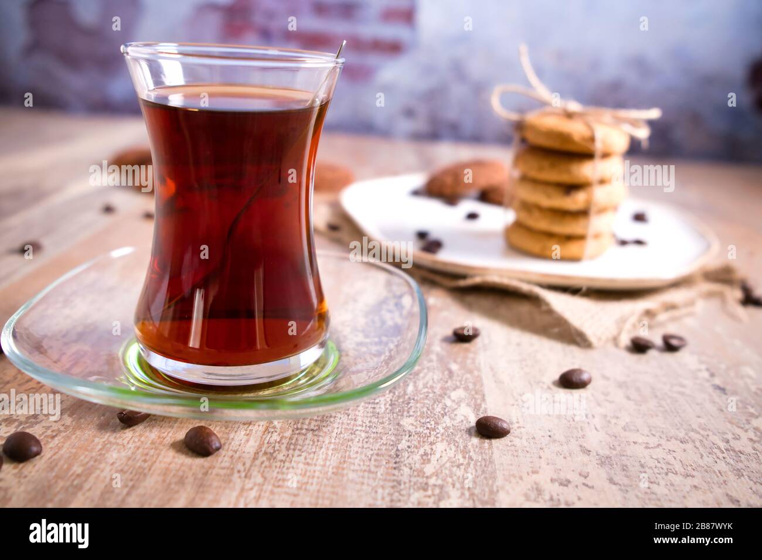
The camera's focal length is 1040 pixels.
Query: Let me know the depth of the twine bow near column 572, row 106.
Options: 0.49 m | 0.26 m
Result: 0.49 m
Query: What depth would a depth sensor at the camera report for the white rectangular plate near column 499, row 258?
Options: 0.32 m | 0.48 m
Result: 0.48 m
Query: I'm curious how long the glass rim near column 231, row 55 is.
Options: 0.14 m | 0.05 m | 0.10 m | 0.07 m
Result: 0.07 m
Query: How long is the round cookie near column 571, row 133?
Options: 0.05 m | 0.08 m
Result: 0.05 m
